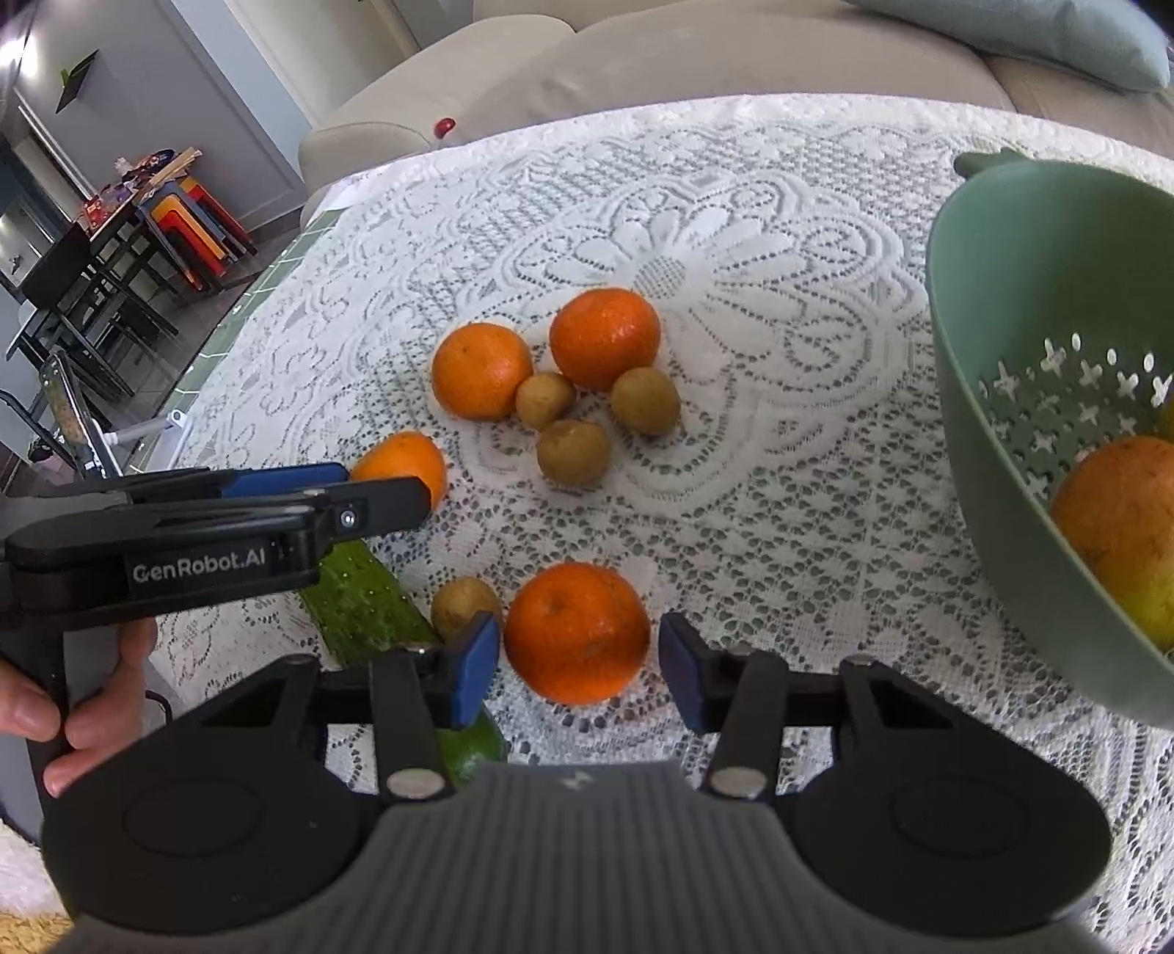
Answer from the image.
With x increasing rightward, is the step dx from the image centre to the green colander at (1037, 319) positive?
Yes

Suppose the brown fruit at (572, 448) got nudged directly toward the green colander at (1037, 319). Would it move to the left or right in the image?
Right

